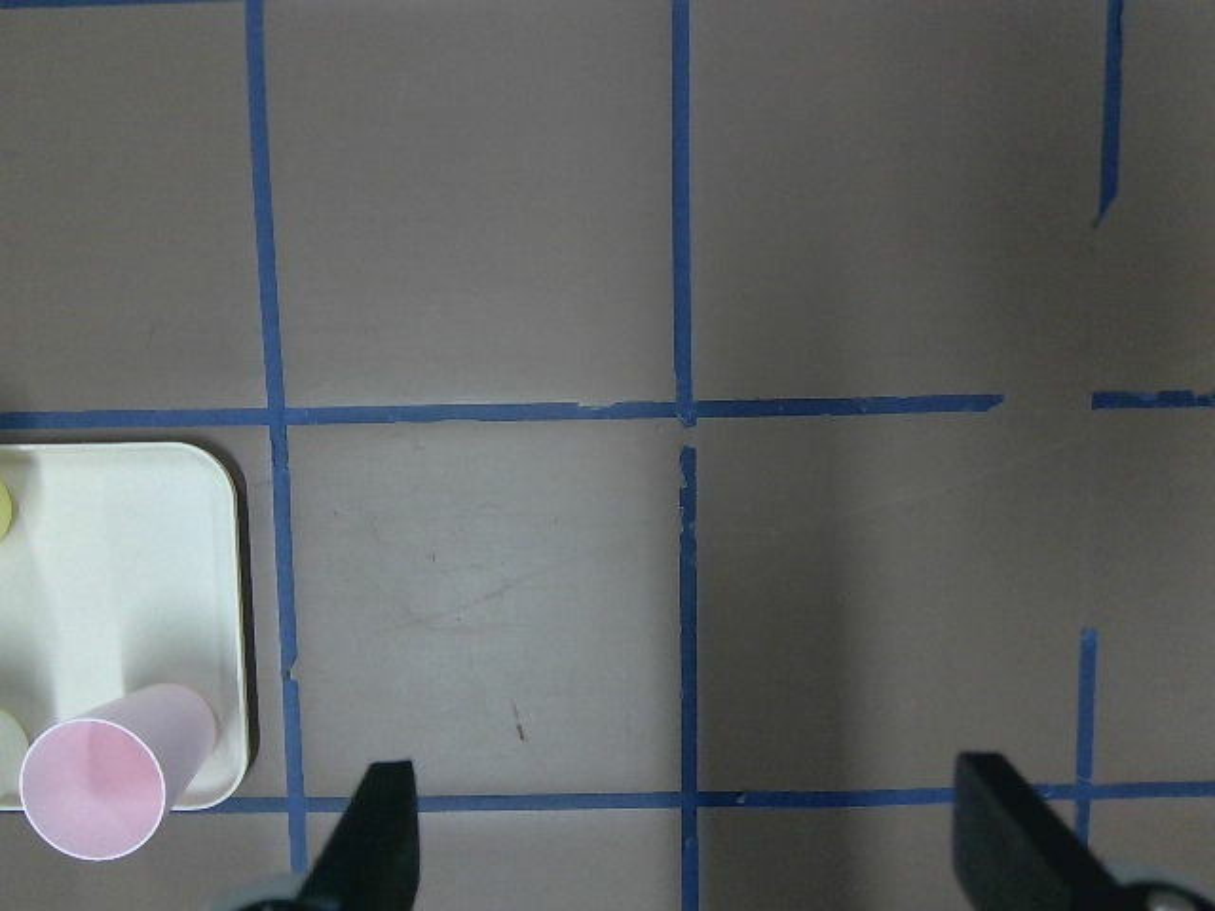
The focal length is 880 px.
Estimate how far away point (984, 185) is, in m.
0.50
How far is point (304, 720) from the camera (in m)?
0.54
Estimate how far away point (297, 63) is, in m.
0.49
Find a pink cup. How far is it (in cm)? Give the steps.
Position in the image: (103, 773)
Endpoints: (96, 708), (149, 836)
Apparent size = sqrt((149 - 96)**2 + (836 - 708)**2) = 139 px
Real size ~ 7.2 cm
Distance from the camera = focal length * real size / apparent size = 880 * 7.2 / 139 = 45.6 cm
